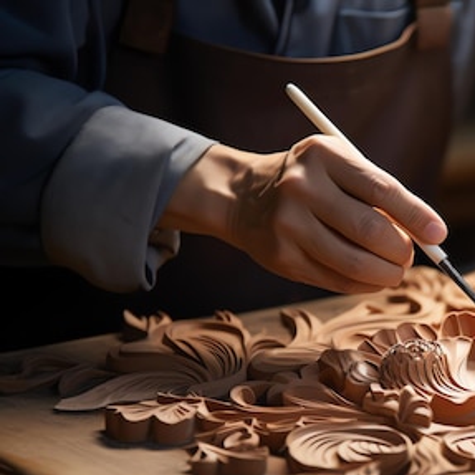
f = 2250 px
Give the true size of the white tool handle at (338, 133) along its longest axis. Use a full sentence. A ruler laid along the white tool handle at (338, 133) would read about 11.9 cm.
Estimate the camera's range to the white tool handle at (338, 133). Use a full sentence. The photo places the white tool handle at (338, 133) at a depth of 114.6 cm.
distance camera the carving tool at (427, 250)
Use a full sentence. The carving tool at (427, 250) lies at roughly 111.9 cm from the camera.
